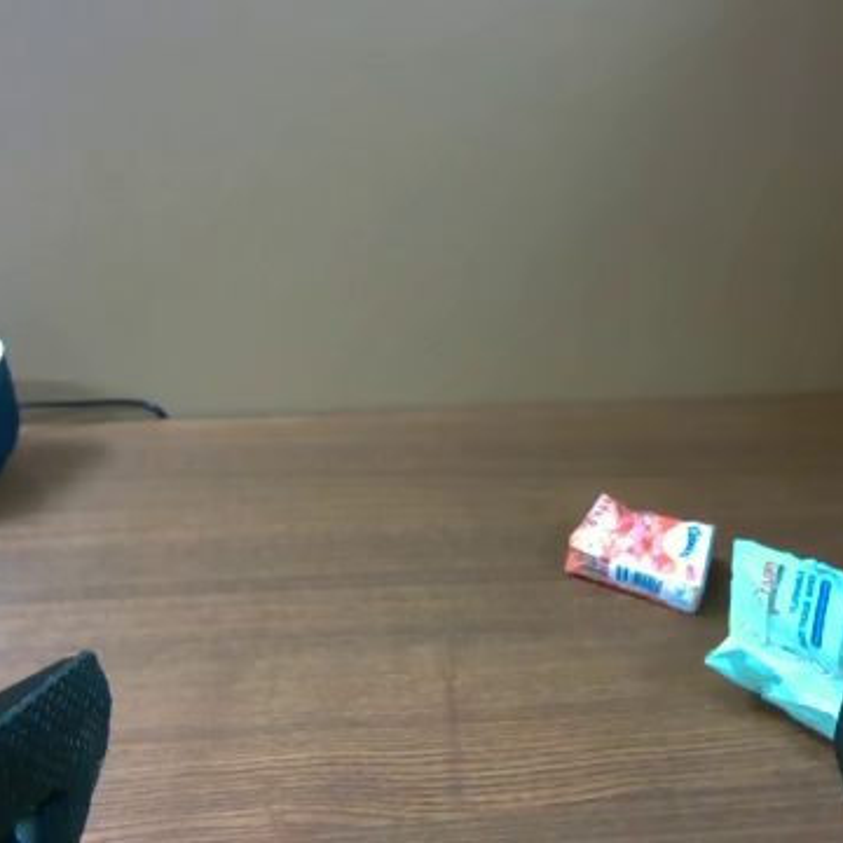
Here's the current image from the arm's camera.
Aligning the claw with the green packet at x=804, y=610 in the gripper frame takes 6 inches to the right and 7 inches down.
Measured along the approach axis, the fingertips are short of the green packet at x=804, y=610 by 9 inches.
